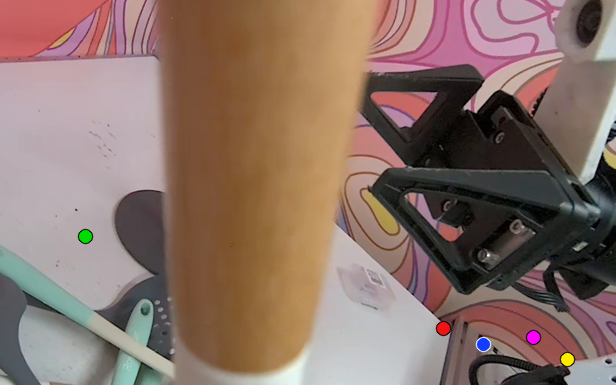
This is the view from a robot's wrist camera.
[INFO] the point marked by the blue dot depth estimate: 0.825 m.
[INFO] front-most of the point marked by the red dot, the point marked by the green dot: The point marked by the green dot.
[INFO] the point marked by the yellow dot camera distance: 0.818 m.
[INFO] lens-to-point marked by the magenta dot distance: 0.826 m.
